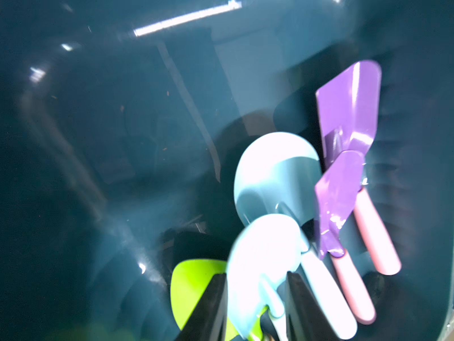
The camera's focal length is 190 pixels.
Is the green shovel at x=190, y=283 to the gripper's left or to its right? Answer in a sentence. With respect to the fingers, the green shovel at x=190, y=283 is located on the left.
gripper pushed 3 cm where it points... still short of the green shovel at x=190, y=283? Write 1 for yes and 0 for no. 0
